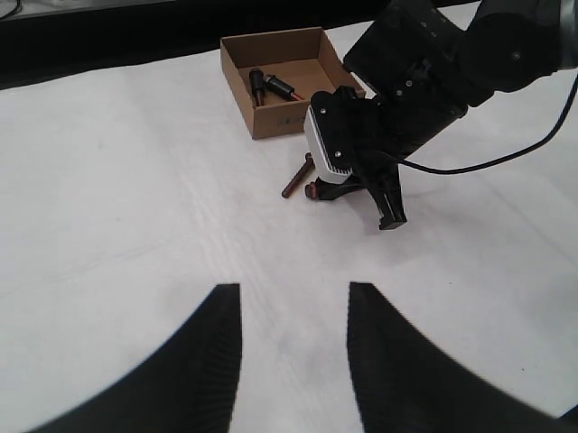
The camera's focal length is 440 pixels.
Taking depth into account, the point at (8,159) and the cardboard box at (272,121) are 28.8 centimeters apart.
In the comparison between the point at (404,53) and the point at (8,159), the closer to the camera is the point at (404,53).
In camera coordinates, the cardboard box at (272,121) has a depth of 52.4 centimeters.
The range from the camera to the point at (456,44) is 30.3 centimeters.
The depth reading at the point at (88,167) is 48.9 centimeters.
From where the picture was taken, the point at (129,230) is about 44.8 centimeters away.
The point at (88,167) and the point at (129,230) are 9.7 centimeters apart.
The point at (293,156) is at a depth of 53.2 centimeters.
